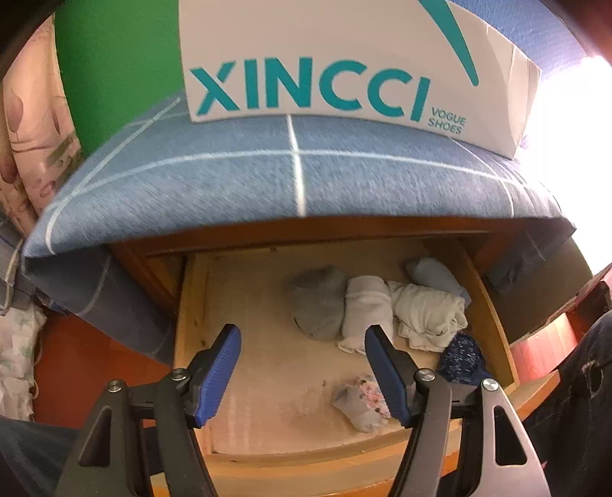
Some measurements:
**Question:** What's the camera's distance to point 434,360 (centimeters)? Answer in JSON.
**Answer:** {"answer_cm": 24.4}

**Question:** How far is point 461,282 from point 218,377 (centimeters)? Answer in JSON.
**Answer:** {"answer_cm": 31.8}

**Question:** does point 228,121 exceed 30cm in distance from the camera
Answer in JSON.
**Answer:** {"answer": false}

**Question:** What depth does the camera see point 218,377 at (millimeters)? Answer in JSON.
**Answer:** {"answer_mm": 79}

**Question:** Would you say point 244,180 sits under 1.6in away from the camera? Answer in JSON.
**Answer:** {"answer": false}

